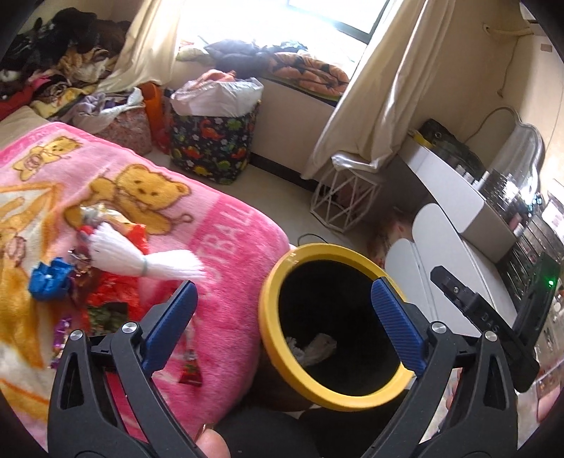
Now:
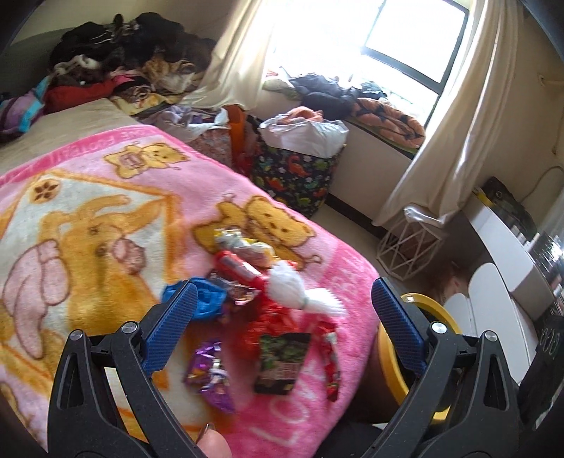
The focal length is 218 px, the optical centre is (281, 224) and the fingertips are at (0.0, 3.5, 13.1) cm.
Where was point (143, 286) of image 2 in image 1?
[24, 275]
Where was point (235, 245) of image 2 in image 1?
[94, 218]
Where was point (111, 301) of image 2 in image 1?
[4, 294]
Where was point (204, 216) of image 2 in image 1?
[76, 196]
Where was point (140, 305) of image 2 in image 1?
[22, 293]
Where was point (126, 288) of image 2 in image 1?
[13, 280]
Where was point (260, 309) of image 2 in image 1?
[100, 280]
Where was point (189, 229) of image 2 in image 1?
[61, 213]
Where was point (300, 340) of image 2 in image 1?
[121, 310]
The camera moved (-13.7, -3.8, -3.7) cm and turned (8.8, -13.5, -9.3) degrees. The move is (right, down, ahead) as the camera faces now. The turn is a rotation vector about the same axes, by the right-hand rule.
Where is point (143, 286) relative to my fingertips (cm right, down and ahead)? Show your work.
In image 1: (24, 275)
Lens distortion: too large to triangulate
Depth ≈ 21.5 cm
Right of the camera ≈ -16.5 cm
Down from the camera ≈ 7.4 cm
From the fingertips = (right, down, depth) - fingertips = (-16.5, 7.4, 21.5) - (0.0, 3.5, 13.1) = (-16.5, 3.9, 8.4) cm
If I closed now, would that point be between the fingertips? no
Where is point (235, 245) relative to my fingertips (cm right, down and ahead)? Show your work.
In image 1: (94, 218)
Lens distortion: too large to triangulate
Depth ≈ 31.4 cm
Right of the camera = (x - centre x) × depth / focal length = (235 - 281) × 31.4 / 218 = -6.6 cm
Down from the camera = (y - centre y) × depth / focal length = (245 - 224) × 31.4 / 218 = 3.0 cm
From the fingertips = (right, down, depth) - fingertips = (-6.6, 3.0, 31.4) - (0.0, 3.5, 13.1) = (-6.6, -0.5, 18.3) cm
If I closed now, would that point be between the fingertips? no
